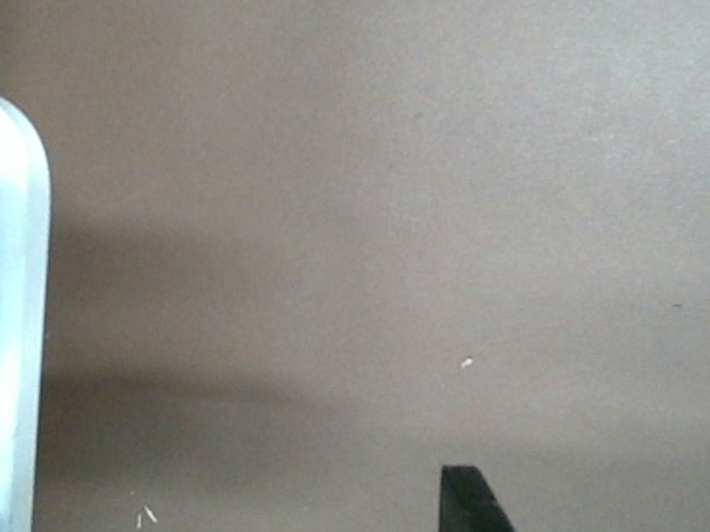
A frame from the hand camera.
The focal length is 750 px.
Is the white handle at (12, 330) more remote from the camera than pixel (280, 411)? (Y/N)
N
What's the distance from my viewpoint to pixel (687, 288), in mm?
282
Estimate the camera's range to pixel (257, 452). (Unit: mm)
285
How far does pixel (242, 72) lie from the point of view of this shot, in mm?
268
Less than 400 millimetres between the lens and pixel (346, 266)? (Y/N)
Y
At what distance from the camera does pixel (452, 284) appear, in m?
0.280
